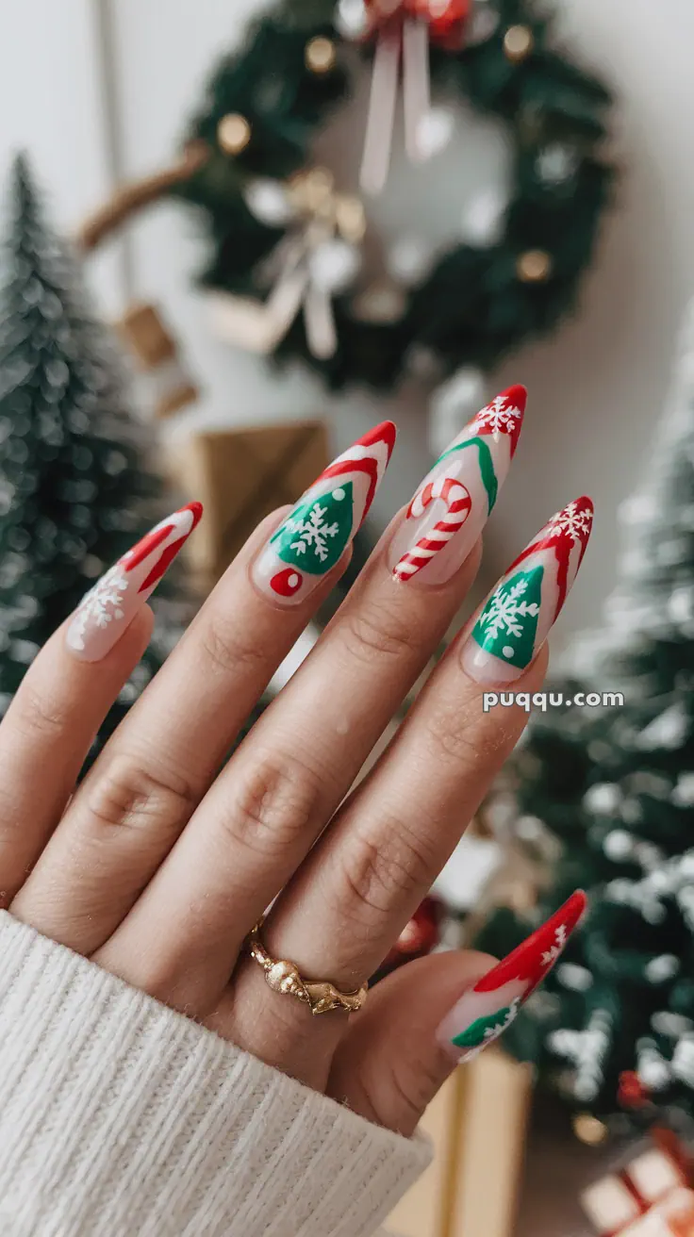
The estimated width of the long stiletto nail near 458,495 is 0.4 in.
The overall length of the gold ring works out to 0.7 in.
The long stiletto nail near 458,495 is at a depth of 5.9 in.
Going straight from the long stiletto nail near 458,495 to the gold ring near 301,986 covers 2.9 in.
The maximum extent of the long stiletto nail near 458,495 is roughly 1.2 in.
